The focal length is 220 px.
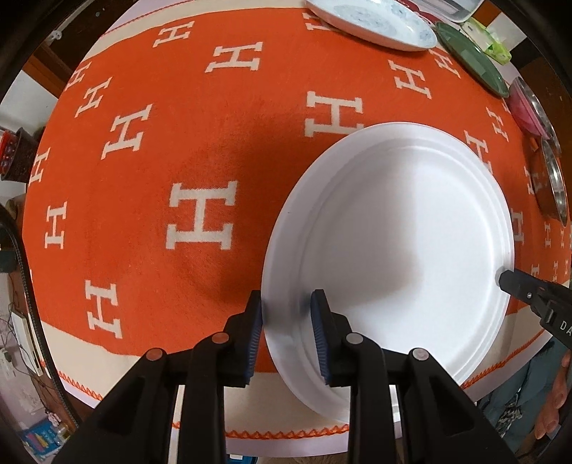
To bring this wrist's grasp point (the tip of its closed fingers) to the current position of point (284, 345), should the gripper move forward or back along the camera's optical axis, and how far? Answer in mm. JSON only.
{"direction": "back", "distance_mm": 19}

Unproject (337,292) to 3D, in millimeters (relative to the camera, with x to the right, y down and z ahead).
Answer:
(32, 30, 128)

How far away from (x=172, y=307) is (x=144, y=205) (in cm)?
7.4

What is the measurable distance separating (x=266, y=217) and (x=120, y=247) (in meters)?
0.111

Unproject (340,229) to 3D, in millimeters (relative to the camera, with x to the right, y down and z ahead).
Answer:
(33, -8, 128)

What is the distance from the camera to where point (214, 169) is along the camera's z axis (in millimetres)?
136

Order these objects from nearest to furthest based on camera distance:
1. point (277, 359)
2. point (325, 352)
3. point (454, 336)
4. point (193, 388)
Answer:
point (193, 388), point (325, 352), point (277, 359), point (454, 336)

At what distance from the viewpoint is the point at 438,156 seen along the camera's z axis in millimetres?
123

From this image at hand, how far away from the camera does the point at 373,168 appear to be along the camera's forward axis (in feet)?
0.413

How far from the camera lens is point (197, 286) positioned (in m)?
0.132

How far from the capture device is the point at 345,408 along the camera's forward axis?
112 millimetres

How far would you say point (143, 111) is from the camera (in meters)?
0.133

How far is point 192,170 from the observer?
13.5 cm

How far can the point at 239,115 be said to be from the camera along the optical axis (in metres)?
0.138

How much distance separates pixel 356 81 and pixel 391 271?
0.159m

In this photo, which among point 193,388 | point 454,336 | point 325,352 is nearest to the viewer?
point 193,388

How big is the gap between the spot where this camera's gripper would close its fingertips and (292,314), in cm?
1.8

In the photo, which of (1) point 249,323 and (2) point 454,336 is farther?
(2) point 454,336

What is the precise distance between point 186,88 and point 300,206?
0.470 ft

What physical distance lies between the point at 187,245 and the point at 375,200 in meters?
0.124

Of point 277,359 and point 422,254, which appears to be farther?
point 422,254

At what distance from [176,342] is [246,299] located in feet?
0.202

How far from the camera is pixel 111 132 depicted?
131mm

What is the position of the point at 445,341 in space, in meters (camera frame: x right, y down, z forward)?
(0.133, 0.082, 0.131)

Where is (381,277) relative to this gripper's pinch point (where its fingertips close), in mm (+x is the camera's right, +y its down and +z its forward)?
(63, -12, 1)

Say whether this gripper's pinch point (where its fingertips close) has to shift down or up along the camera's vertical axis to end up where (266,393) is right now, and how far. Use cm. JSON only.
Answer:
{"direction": "down", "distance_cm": 7.4}

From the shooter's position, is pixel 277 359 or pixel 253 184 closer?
pixel 277 359
